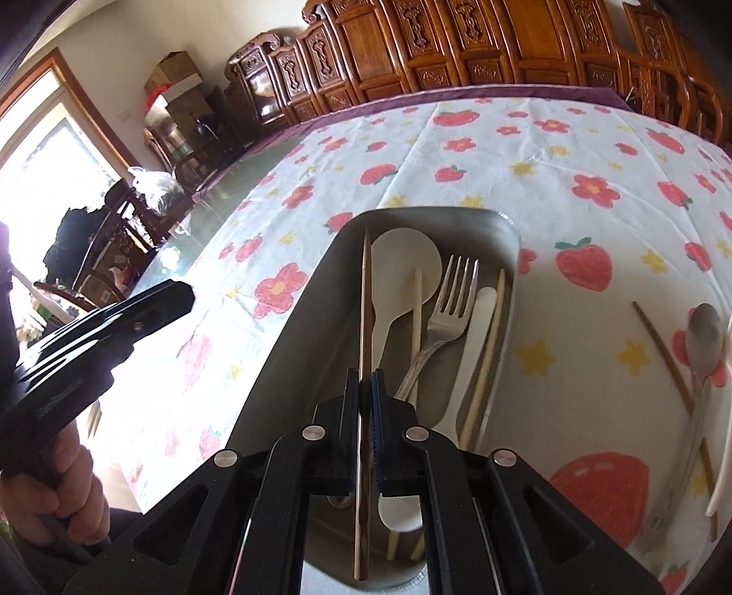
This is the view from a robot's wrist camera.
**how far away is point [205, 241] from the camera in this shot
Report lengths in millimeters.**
around 466 mm

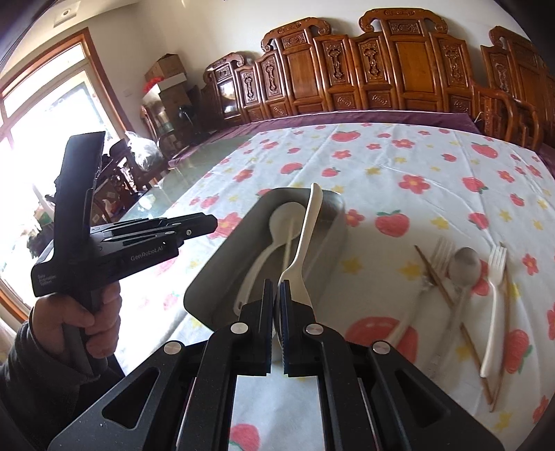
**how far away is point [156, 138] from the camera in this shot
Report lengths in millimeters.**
around 1532 mm

